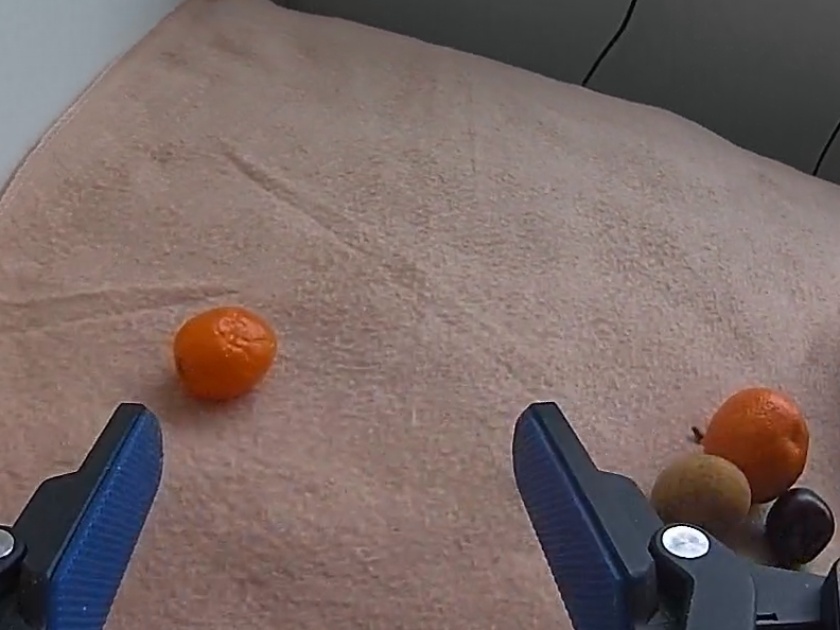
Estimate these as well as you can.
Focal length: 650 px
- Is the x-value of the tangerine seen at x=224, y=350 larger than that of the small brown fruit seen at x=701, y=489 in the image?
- No.
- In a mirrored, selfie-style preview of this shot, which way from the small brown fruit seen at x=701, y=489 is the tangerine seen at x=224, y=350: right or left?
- Right.
